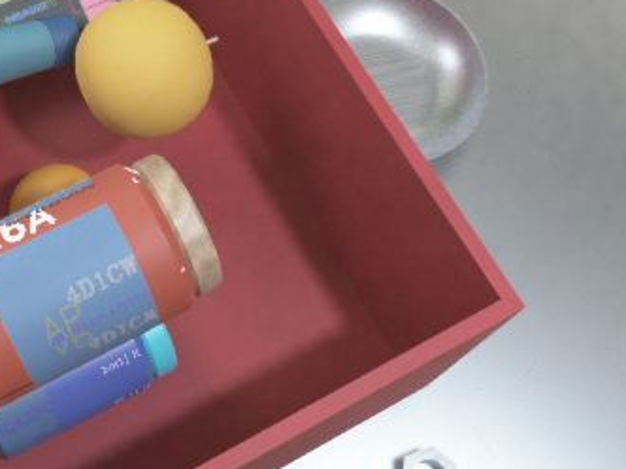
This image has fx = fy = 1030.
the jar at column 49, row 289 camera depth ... 18 inches.
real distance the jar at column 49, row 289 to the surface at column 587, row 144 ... 17 inches.
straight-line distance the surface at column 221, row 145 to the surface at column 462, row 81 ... 7 inches.
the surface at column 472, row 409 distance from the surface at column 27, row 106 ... 14 inches.
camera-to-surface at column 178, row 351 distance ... 25 inches.
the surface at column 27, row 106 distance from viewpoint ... 27 inches.
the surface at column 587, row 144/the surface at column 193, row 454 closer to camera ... The surface at column 193, row 454.
